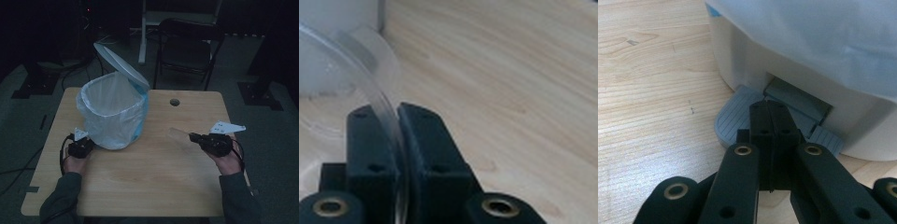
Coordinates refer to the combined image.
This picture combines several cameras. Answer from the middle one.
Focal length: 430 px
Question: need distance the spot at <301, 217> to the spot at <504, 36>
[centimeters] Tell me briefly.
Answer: 38.1 cm

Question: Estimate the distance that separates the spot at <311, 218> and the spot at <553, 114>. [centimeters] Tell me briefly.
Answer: About 31.3 cm.

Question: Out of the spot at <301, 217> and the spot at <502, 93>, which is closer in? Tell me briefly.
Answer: The spot at <301, 217> sits closer.

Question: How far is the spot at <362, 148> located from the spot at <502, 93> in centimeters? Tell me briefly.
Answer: About 29.2 cm apart.

